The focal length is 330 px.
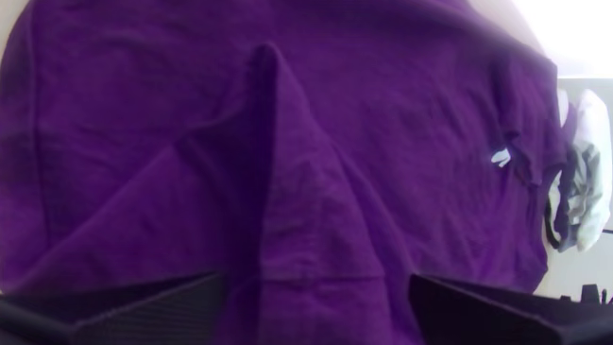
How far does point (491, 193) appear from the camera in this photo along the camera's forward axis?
11.94 inches

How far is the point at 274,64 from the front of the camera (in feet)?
0.45

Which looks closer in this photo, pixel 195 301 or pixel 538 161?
pixel 195 301

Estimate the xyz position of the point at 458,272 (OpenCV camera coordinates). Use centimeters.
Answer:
(14.2, 9.2, 27.0)

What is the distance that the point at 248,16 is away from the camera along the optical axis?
13.3cm

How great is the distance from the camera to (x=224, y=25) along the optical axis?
0.417 ft

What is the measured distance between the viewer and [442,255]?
0.24 meters

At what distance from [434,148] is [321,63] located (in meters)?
0.10

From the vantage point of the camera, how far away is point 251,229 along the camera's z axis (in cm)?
14.1

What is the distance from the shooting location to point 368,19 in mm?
176

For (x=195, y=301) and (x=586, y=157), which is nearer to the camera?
(x=195, y=301)

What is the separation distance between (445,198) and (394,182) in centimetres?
7.1

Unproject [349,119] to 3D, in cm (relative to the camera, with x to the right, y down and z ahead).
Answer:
(2.4, -2.9, 17.6)

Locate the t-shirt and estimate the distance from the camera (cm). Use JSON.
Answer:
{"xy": [170, 79], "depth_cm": 12.1}

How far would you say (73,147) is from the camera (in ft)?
0.32

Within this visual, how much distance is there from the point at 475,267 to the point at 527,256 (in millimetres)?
175

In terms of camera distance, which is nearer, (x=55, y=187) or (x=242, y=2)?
(x=55, y=187)

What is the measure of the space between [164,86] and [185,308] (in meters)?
0.09
